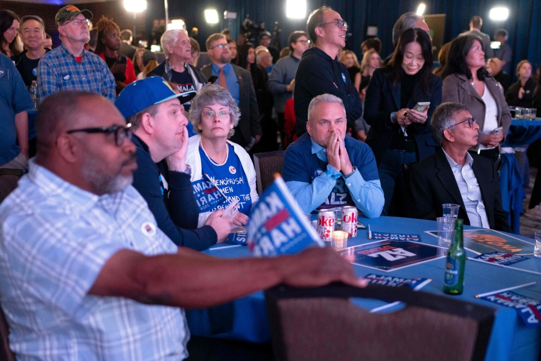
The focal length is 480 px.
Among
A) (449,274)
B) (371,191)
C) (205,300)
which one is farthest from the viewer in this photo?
(371,191)

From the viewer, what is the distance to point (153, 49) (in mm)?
10930

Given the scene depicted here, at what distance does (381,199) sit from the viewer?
2494 millimetres

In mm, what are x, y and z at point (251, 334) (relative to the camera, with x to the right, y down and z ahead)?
(-62, 493, 1557)

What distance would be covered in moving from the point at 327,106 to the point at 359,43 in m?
10.3

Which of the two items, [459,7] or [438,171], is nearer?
[438,171]

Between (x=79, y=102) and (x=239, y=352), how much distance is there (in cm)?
100

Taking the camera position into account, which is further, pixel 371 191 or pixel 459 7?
pixel 459 7

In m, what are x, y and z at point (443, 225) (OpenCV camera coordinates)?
(0.74, 0.19, 2.08)

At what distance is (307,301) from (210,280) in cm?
20

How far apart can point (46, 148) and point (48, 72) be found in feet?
9.67

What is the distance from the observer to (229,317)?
1587mm

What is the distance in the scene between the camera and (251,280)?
0.99 m

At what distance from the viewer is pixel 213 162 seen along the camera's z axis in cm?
271

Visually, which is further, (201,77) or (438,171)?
(201,77)

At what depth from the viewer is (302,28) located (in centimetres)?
1318

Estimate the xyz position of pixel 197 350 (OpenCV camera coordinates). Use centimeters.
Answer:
(-25, 59, 169)

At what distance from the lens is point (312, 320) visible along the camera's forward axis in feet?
3.35

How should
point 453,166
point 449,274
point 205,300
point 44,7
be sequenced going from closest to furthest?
point 205,300, point 449,274, point 453,166, point 44,7

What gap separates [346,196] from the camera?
261cm

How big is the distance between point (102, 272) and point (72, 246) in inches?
3.5

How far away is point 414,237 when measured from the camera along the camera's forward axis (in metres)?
2.12

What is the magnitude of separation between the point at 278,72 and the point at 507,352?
5.28 metres
